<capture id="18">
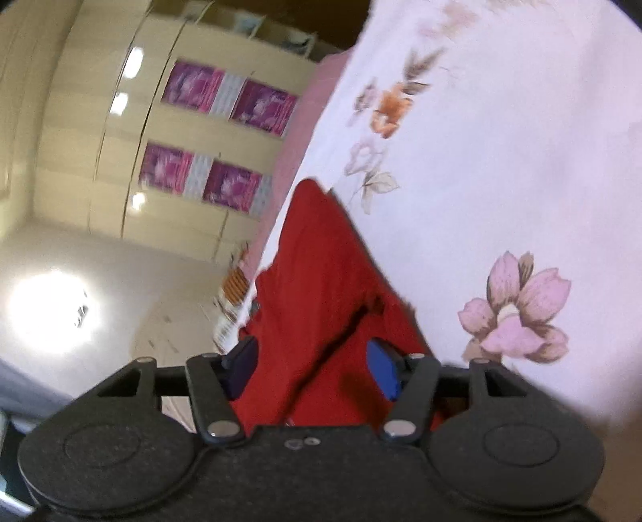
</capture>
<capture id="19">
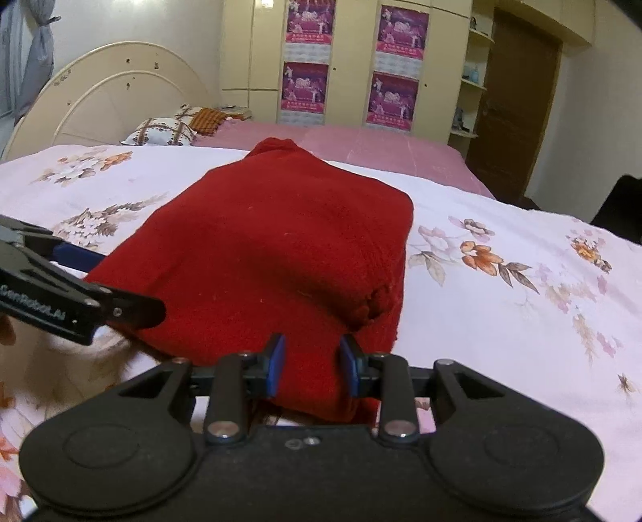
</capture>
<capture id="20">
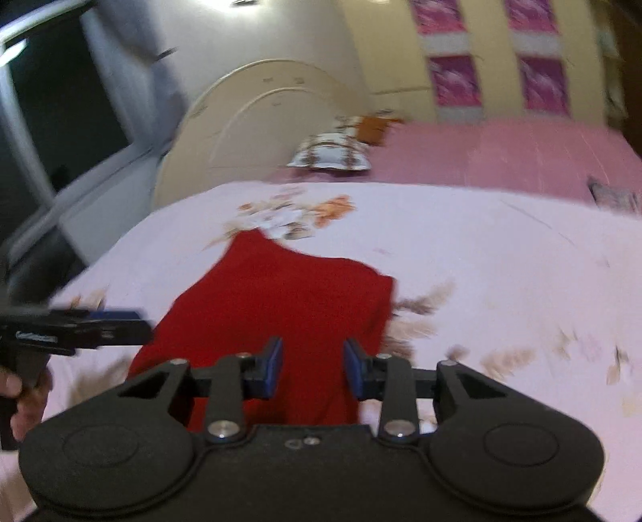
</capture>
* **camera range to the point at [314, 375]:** 0.2 m
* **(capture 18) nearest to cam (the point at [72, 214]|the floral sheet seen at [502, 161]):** The floral sheet seen at [502, 161]
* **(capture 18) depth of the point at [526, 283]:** 0.1 m
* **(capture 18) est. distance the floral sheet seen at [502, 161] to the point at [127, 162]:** 2.7 m
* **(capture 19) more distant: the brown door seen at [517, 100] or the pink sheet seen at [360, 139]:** The brown door
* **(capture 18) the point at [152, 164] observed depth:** 2.1 m
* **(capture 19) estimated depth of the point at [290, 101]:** 2.2 m
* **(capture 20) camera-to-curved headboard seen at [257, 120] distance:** 1.4 m
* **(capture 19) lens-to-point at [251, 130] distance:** 1.7 m
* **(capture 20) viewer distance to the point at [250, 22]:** 1.2 m
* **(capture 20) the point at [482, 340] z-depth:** 0.2 m
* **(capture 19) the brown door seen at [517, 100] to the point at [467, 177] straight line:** 2.0 m
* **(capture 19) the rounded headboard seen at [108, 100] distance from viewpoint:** 1.1 m
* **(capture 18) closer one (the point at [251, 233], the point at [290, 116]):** The point at [290, 116]
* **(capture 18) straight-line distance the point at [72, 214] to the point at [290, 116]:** 2.2 m
